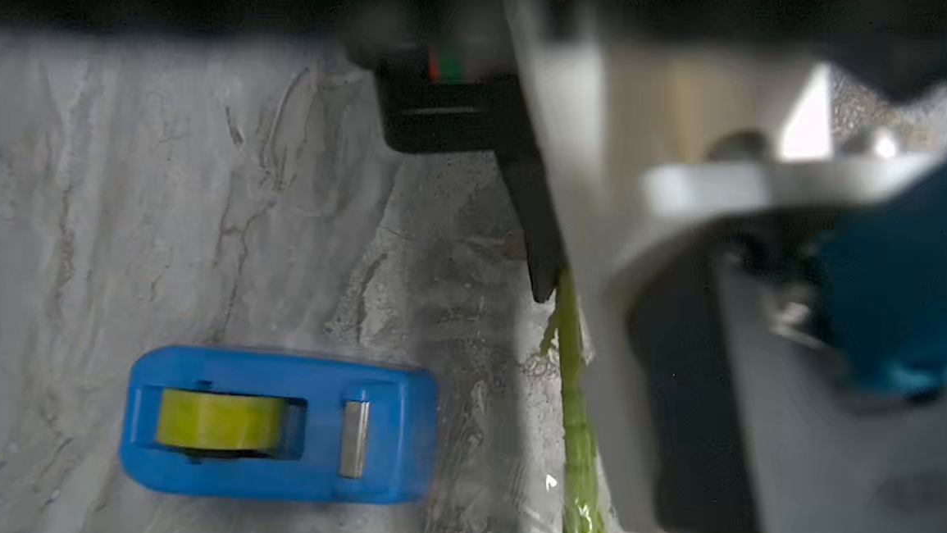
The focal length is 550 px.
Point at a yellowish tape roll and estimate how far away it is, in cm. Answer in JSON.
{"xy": [220, 423], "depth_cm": 18.8}
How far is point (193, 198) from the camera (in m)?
0.263
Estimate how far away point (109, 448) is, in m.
0.278
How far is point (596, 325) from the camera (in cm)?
7.5
